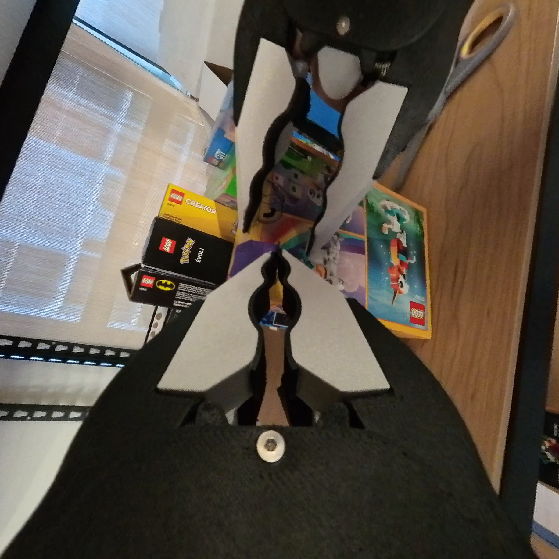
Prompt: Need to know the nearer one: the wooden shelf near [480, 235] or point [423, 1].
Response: Point [423, 1] sits closer.

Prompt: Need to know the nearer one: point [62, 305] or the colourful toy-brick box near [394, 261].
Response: The colourful toy-brick box near [394, 261] sits closer.

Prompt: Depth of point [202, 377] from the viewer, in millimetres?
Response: 68mm.

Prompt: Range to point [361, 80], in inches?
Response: I'd estimate 5.1in.

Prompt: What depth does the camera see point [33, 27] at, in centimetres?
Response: About 48.9cm from the camera.

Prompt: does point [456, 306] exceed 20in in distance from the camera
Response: No

